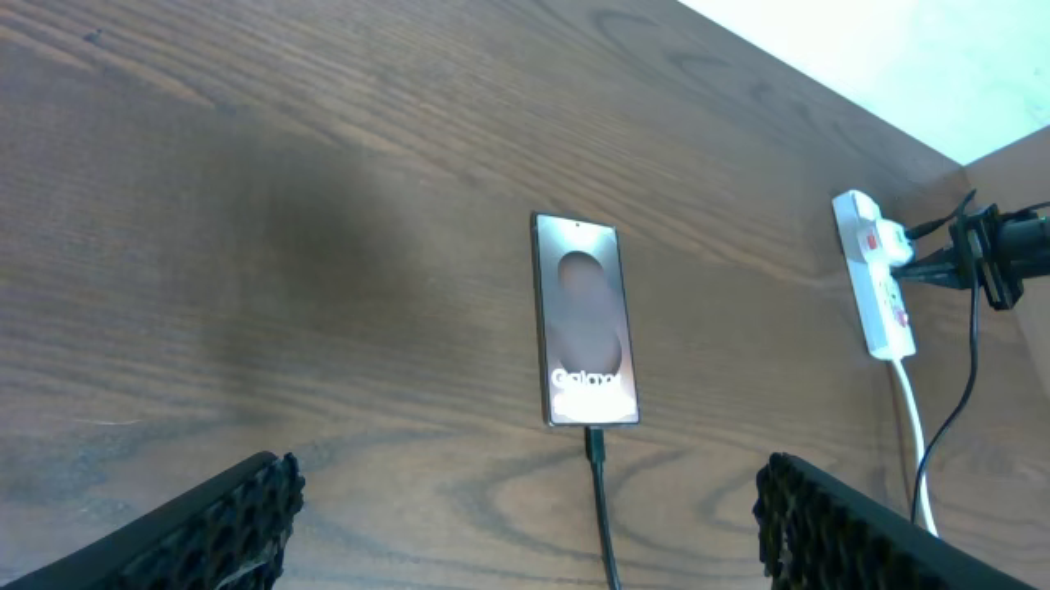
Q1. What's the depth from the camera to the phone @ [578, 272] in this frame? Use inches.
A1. 16.2 inches

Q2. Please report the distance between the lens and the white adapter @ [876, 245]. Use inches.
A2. 23.1 inches

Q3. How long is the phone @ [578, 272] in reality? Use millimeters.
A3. 159 millimeters

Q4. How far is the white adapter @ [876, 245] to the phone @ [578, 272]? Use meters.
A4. 0.391 meters

